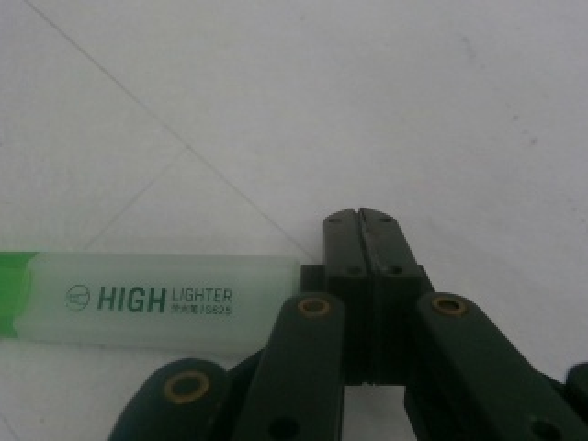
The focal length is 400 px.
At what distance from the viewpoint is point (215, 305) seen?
9.0 cm

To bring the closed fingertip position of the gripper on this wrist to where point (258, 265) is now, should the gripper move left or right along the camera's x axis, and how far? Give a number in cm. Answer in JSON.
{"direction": "left", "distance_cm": 2.5}

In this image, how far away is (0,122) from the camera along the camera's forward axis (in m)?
0.147

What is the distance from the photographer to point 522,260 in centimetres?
11.0

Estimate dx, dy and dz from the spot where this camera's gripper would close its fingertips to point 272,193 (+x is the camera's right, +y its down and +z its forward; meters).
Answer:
(-0.023, -0.015, 0.014)

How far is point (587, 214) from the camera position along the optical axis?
11.1 centimetres

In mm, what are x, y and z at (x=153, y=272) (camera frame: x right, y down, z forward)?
(-39, 15, 114)

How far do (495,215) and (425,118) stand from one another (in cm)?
3.8

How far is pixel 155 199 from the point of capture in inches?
5.16

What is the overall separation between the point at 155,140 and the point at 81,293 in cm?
5.3

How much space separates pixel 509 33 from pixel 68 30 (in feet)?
0.521

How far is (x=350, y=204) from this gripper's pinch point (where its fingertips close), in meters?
0.015

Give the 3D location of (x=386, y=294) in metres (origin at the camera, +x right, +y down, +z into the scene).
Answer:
(0.018, 0.014, 0.074)

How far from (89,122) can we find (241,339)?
3.91 inches

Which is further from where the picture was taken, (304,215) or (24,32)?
(24,32)

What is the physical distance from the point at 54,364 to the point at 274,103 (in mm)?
104

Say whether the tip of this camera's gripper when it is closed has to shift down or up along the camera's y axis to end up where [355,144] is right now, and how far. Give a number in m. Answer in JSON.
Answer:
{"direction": "up", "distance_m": 0.031}

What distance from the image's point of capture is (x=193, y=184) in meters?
0.131

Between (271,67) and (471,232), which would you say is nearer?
(471,232)

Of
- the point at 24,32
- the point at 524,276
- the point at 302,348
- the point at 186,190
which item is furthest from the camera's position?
the point at 24,32

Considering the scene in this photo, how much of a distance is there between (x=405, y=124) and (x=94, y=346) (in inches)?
4.57

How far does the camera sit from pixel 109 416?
115mm

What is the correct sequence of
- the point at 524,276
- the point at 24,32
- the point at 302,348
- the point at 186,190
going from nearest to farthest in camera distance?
the point at 302,348 → the point at 524,276 → the point at 186,190 → the point at 24,32

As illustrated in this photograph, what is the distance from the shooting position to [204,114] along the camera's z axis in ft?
0.449

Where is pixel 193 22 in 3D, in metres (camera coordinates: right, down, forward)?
(-0.036, -0.072, 0.148)

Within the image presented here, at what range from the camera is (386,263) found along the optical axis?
0.255 ft

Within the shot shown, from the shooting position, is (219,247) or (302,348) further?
(219,247)
